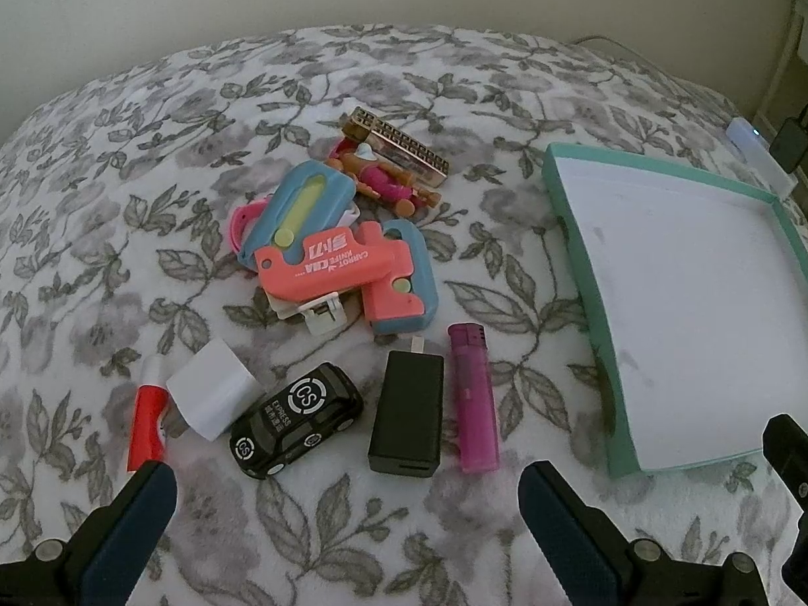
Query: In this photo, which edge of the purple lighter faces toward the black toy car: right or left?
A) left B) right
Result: A)
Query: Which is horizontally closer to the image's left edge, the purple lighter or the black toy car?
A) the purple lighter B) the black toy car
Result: B)
